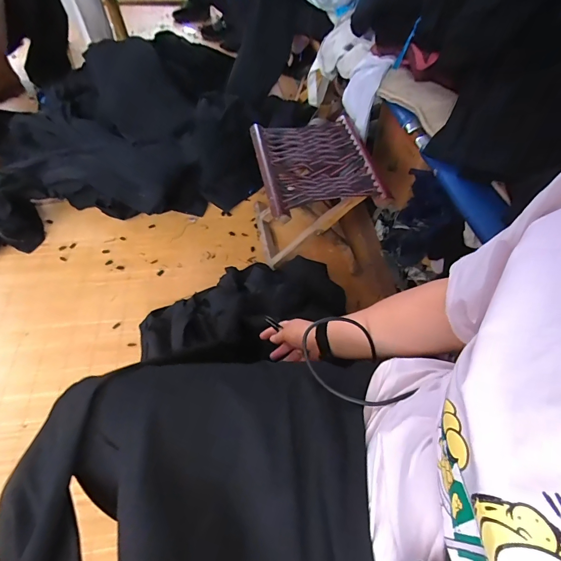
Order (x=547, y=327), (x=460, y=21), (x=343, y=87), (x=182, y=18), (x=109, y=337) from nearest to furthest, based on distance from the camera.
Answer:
(x=547, y=327) → (x=460, y=21) → (x=109, y=337) → (x=343, y=87) → (x=182, y=18)

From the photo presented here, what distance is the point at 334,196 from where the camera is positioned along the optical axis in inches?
31.92

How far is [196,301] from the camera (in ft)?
3.037

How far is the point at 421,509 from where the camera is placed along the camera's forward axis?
0.252 m

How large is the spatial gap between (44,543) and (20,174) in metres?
0.976

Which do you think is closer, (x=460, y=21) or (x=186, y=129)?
(x=460, y=21)

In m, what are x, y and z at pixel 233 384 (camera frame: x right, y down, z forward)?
(-0.053, 0.119, 0.404)

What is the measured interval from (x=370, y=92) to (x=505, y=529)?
1.043m

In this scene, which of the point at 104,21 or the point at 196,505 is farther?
the point at 104,21

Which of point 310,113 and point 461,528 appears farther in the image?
point 310,113

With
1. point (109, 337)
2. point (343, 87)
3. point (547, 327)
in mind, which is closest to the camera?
point (547, 327)

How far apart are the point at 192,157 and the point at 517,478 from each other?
3.680 feet

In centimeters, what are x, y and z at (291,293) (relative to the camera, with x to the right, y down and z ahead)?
(2.7, 3.2, 88.6)

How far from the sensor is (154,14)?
7.519 feet

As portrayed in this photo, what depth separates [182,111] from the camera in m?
1.231

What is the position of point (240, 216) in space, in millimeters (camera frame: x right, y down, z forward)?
(-132, -213, 1182)

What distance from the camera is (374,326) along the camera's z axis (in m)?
0.486

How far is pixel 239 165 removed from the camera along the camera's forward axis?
3.783ft

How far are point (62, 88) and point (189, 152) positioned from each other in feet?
1.766

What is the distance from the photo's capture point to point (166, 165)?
3.640 feet

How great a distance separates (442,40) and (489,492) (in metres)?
0.850

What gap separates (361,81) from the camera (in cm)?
96.1

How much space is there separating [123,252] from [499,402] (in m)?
1.076
